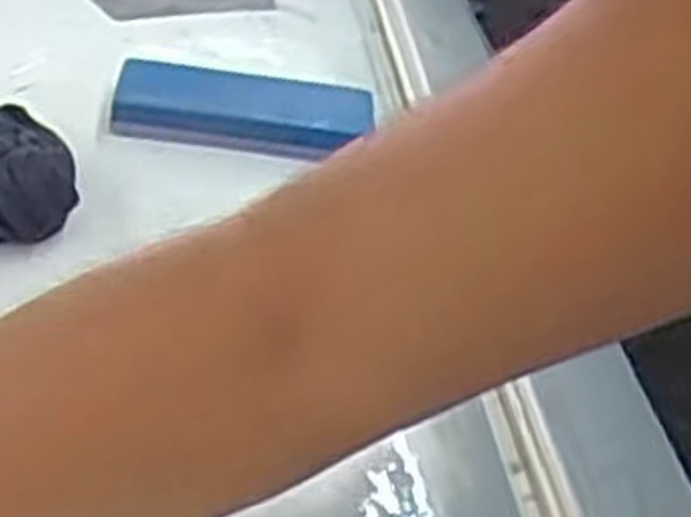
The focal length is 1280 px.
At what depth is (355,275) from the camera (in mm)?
346

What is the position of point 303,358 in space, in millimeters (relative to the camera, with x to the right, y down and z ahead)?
(-12, 27, 355)

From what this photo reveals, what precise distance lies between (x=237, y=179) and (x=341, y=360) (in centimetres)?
31.9

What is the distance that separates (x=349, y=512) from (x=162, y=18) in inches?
16.28

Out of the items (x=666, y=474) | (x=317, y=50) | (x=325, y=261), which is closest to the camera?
(x=325, y=261)

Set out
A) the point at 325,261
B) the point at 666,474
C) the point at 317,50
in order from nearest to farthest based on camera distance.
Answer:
1. the point at 325,261
2. the point at 666,474
3. the point at 317,50

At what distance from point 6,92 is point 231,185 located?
0.543ft

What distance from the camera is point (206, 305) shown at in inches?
14.03

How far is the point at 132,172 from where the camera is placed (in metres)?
0.646

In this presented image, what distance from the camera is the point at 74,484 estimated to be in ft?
1.206

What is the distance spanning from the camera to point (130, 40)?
2.540ft

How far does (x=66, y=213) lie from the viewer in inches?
23.55

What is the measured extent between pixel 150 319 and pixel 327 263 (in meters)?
0.053

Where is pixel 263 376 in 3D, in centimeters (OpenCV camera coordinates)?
(-2.3, 3.3, 35.9)

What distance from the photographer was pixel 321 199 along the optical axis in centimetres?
35.6

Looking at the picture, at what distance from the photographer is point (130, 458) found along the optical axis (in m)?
0.367

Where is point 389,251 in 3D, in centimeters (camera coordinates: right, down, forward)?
(1.1, -0.2, 34.2)

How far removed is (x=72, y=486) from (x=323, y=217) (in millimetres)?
107

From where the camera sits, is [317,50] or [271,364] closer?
[271,364]

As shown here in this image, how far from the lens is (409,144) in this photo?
1.132 feet

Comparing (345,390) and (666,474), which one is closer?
(345,390)
